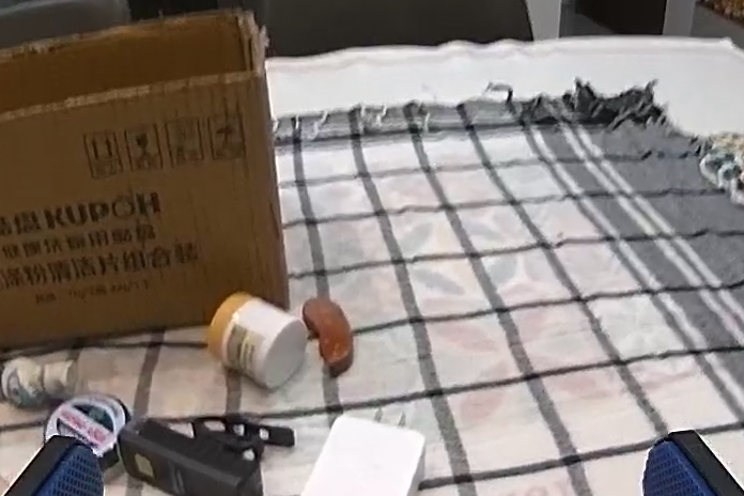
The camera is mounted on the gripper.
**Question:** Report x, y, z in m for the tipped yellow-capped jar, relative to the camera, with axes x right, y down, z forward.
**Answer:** (-0.055, 0.044, 0.327)

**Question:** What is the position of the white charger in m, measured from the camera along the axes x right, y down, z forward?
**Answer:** (-0.003, 0.099, 0.271)

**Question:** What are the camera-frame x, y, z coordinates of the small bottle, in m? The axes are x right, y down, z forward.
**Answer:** (-0.181, 0.069, 0.319)

